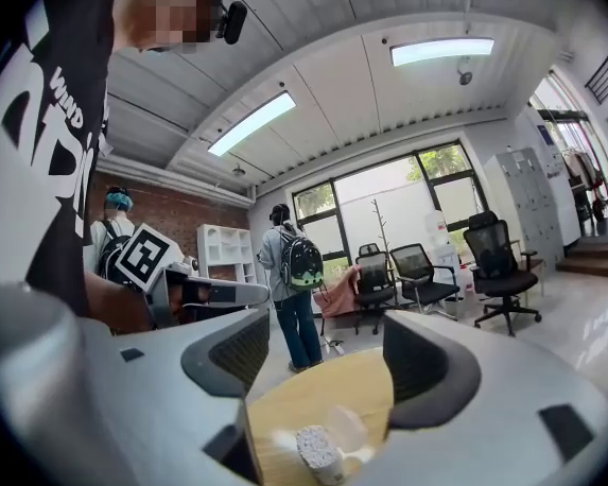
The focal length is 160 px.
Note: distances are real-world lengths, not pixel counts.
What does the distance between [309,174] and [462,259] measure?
326.1 centimetres

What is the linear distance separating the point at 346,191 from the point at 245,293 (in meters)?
3.168

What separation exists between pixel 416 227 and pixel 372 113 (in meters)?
2.006

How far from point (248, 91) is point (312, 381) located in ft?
6.930

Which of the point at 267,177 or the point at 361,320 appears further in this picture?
the point at 267,177

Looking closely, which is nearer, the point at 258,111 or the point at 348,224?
the point at 258,111

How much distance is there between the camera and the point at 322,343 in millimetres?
1869

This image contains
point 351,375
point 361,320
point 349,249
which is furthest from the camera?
point 349,249

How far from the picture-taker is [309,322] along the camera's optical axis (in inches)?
55.21

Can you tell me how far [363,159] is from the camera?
8.369 feet

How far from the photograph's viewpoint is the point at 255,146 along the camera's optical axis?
7.595 feet

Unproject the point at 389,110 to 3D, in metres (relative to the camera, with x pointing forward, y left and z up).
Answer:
(1.743, -1.255, 1.994)

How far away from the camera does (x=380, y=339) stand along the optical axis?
159.8cm

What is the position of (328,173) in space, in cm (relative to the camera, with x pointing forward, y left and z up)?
(291.1, -46.1, 135.6)

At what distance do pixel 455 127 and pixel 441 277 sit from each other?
265.6 centimetres

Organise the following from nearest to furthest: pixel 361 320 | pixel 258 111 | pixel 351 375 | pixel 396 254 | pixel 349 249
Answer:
pixel 351 375 < pixel 258 111 < pixel 396 254 < pixel 361 320 < pixel 349 249

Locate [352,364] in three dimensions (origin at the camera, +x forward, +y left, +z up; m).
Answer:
(0.382, -0.130, -0.348)

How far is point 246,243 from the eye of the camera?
325.5 centimetres

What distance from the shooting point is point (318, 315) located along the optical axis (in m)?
2.889

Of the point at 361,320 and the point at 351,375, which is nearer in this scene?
the point at 351,375

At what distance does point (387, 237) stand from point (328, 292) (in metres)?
1.466

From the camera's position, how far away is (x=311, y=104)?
1649 millimetres

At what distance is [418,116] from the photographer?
1781 mm
